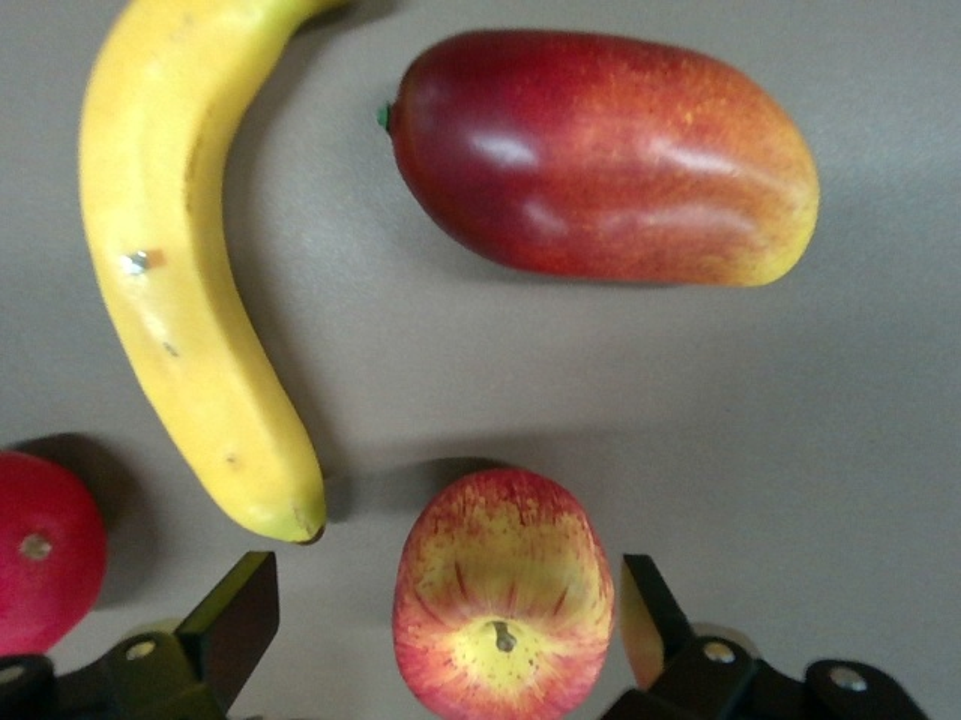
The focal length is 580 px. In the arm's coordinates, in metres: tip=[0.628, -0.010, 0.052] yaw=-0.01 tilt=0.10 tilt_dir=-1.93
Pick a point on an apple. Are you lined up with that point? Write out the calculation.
Apple: at (503, 593)
Where the gripper would land: (448, 586)
Error right in the picture ≈ 0.016 m
Error up in the picture ≈ 0.001 m
Picture right, in the arm's axes = (cos(yaw), sin(yaw)) = (cos(-0.01), sin(-0.01)) = (1.000, -0.010)
Picture up, in the arm's axes = (-sin(yaw), cos(yaw)) = (0.010, 1.000)
Move = error right × picture right + error up × picture up = 0.016 × (1.000, -0.010) + 0.001 × (0.010, 1.000) = (0.016, 0.001) m
New position = tip + move = (0.628, -0.010) + (0.016, 0.001) = (0.644, -0.009) m
Distance to move = √(0.016² + 0.001²) = 0.016 m
Lined up (within 0.02 m)? 0.016 < 0.02, so yes
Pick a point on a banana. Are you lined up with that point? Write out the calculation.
Banana: at (188, 270)
Where the gripper would land: (448, 586)
Error right in the picture ≈ -0.077 m
Error up in the picture ≈ 0.088 m
Picture right, in the arm's axes = (cos(yaw), sin(yaw)) = (cos(-0.01), sin(-0.01)) = (1.000, -0.010)
Picture up, in the arm's axes = (-sin(yaw), cos(yaw)) = (0.010, 1.000)
Move = error right × picture right + error up × picture up = -0.077 × (1.000, -0.010) + 0.088 × (0.010, 1.000) = (-0.076, 0.089) m
New position = tip + move = (0.628, -0.010) + (-0.076, 0.089) = (0.552, 0.079) m
Distance to move = √((-0.076)² + 0.089²) = 0.117 m
Lined up (within 0.02 m)? 0.117 ≥ 0.02, so no
